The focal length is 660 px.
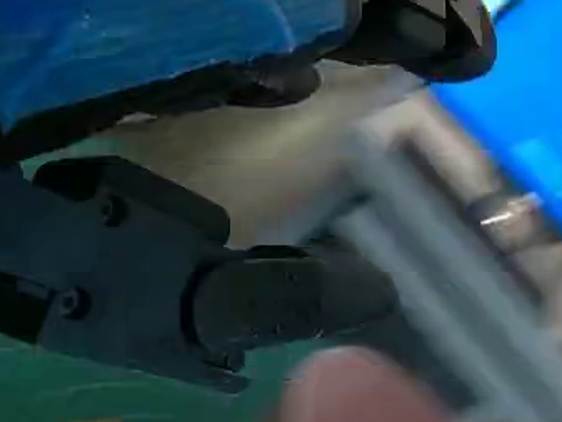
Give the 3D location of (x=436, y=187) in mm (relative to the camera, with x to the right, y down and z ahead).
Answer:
(252, -38, 1044)

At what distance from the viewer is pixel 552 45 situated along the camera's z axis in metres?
0.999

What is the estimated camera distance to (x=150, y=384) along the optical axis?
372 millimetres

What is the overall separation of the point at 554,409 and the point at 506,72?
1.816 ft

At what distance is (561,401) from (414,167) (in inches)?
17.55

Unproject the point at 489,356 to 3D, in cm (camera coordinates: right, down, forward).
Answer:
(33.8, 23.6, 102.7)

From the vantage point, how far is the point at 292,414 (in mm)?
269

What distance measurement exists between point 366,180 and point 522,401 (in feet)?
1.479

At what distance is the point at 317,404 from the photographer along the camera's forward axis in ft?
1.161

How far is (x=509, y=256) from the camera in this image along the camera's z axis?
1130mm

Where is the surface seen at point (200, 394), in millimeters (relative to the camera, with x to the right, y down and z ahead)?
(-47, 110, 398)

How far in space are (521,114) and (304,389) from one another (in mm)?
861

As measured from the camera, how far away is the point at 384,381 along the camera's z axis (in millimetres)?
372

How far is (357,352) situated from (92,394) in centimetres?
13.6

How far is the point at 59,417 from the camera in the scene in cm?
31.3

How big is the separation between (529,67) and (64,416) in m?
0.919

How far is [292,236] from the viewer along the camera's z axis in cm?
107.5

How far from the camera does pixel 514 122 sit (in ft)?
3.400
